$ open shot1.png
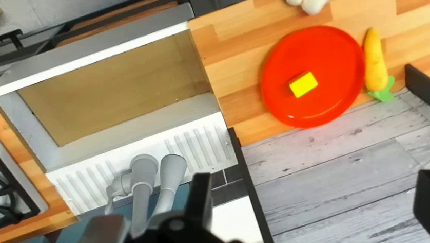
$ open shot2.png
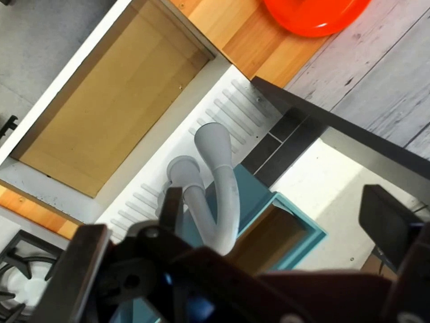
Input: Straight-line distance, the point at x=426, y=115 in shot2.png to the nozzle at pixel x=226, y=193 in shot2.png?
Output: 18.2 cm
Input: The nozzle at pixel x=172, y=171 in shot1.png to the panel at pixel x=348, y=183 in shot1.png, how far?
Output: 28.0 cm
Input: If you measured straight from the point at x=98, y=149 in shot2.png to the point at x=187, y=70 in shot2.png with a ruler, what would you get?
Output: Around 19.6 cm.
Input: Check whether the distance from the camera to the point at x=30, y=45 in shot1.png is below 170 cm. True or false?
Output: true
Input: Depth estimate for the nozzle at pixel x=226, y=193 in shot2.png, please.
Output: I'd estimate 28.0 cm.
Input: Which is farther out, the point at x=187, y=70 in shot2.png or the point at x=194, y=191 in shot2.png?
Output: The point at x=187, y=70 in shot2.png is farther.
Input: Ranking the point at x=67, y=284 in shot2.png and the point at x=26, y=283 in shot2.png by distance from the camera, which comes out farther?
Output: The point at x=26, y=283 in shot2.png is more distant.
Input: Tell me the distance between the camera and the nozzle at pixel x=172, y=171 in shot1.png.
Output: Looks like 62.2 cm.
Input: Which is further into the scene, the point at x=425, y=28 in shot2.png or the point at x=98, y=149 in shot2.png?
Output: The farther one is the point at x=98, y=149 in shot2.png.
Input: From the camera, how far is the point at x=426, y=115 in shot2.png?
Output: About 27.9 cm from the camera.
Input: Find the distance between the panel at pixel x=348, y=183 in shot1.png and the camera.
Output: 51.3 cm.
